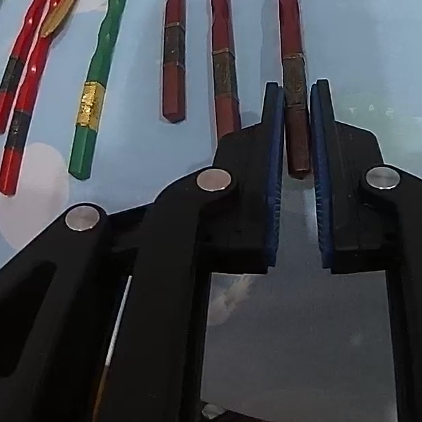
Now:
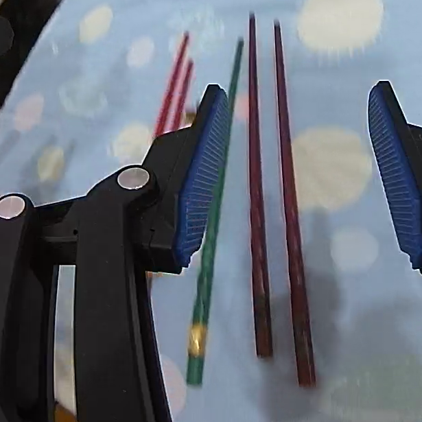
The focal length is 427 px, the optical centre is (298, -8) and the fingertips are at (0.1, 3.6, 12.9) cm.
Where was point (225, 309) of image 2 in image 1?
[129, 63]
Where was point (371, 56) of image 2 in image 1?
out of view
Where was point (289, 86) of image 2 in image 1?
out of view
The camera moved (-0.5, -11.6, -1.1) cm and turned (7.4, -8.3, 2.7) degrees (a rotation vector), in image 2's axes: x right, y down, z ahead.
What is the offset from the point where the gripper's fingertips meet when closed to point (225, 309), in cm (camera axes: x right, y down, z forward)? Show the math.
Match in image 1: (129, 63)
Lens distortion: too large to triangulate
Depth by eye ~ 18.0 cm
Right of the camera ~ -3.9 cm
Down from the camera ~ 17.1 cm
From the fingertips = (right, down, depth) - fingertips = (-3.9, 17.1, 18.0) - (0.1, 3.6, 12.9) = (-4.0, 13.5, 5.1) cm
Between the fingers? no
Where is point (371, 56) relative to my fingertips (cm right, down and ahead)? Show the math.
Match in image 1: out of view, so can't triangulate
Depth by eye ~ 26.2 cm
Right of the camera = (x - centre x) * depth / focal length = (371 - 298) * 26.2 / 427 = 4.5 cm
Down from the camera = (y - centre y) * depth / focal length = (56 - (-8)) * 26.2 / 427 = 3.9 cm
From the fingertips = (right, down, depth) - fingertips = (4.5, 3.9, 26.2) - (0.1, 3.6, 12.9) = (4.4, 0.3, 13.3) cm
Between the fingers? no
